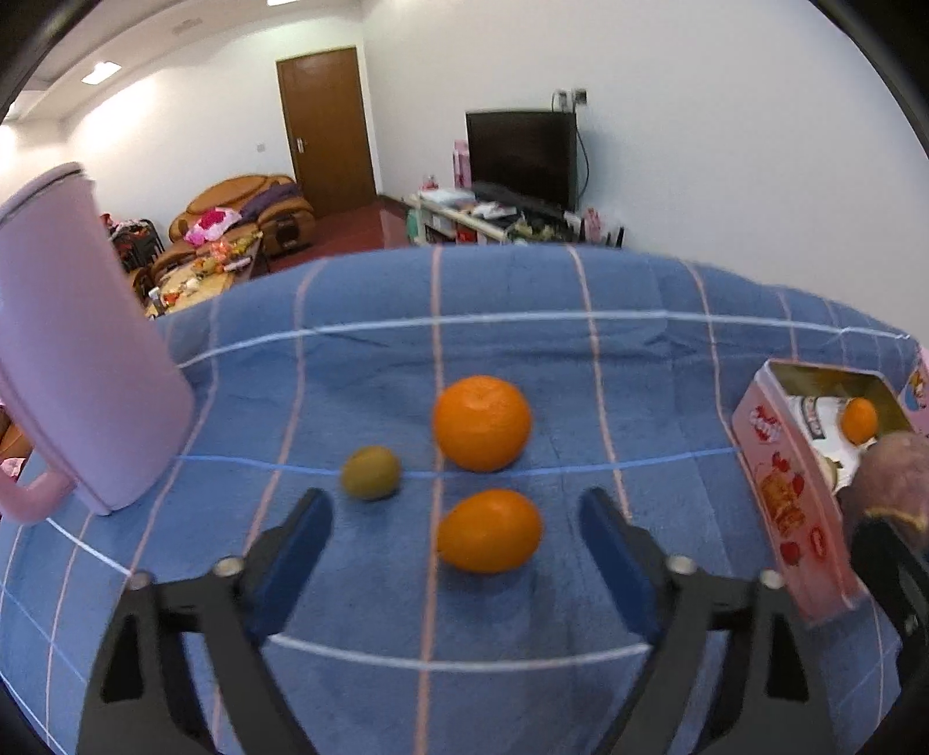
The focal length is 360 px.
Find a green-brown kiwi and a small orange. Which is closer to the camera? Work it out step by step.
Green-brown kiwi: pixel (370, 472), depth ≈ 15.5 cm
Small orange: pixel (489, 530), depth ≈ 12.4 cm
Compare the depths: 12.4 < 15.5
Closer: small orange
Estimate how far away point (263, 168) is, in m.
2.819
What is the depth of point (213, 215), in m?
2.326
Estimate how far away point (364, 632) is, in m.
0.117
